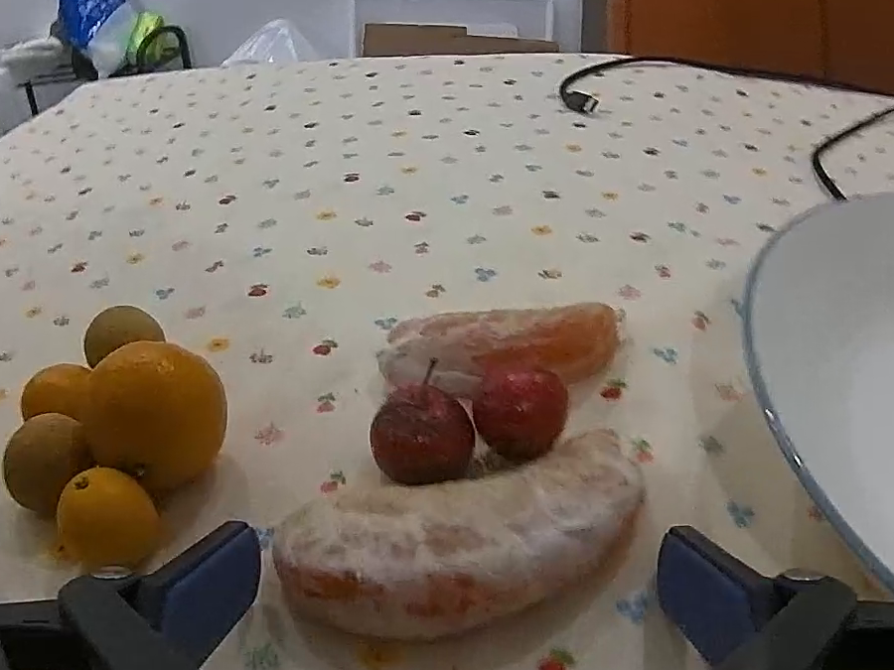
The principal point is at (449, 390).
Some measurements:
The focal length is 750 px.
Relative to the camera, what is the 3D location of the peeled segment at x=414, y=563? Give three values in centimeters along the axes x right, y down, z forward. (-0.8, 4.0, 14.3)
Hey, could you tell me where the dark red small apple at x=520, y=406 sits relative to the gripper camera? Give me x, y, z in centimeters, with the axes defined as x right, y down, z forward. (1.6, 1.1, 18.1)
